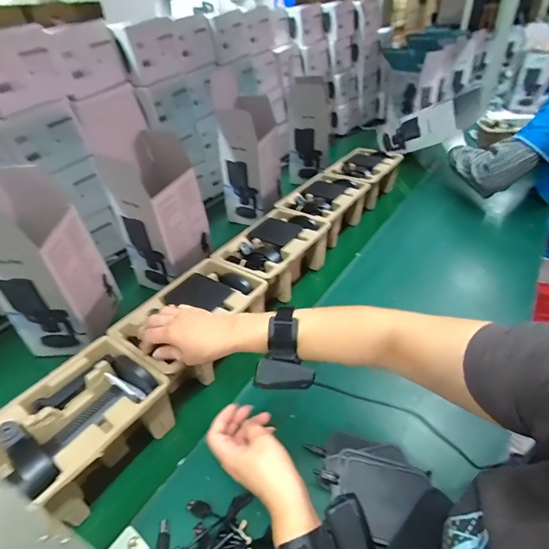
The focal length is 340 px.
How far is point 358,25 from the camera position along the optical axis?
57.57 inches

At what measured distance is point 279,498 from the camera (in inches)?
12.76

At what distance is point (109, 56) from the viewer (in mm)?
739

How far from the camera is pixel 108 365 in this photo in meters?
0.464

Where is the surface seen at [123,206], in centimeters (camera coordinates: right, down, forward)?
(-28.1, -12.7, 63.2)

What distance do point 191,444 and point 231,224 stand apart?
23.56 inches

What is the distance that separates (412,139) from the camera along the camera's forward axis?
1143 millimetres

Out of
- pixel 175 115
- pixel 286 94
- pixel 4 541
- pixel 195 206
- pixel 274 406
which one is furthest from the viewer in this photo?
pixel 286 94

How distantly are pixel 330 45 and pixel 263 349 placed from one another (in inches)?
56.92

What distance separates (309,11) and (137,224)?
1.141m

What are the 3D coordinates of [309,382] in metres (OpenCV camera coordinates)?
(0.042, 0.128, 0.402)

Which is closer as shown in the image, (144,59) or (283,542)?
(283,542)

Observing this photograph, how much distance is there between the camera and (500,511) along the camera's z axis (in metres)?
0.251

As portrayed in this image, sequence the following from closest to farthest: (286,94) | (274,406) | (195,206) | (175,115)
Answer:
(274,406)
(195,206)
(175,115)
(286,94)

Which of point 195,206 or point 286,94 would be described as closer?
point 195,206

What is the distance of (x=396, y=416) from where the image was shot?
0.474 metres

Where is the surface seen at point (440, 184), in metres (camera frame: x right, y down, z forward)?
(0.494, -0.268, 1.006)

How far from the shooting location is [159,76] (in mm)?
810

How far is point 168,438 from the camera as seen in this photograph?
505 mm

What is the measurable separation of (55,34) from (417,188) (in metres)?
1.037

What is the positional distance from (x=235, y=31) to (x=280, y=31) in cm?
30.4

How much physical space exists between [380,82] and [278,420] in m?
1.769

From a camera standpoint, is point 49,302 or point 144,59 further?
point 144,59
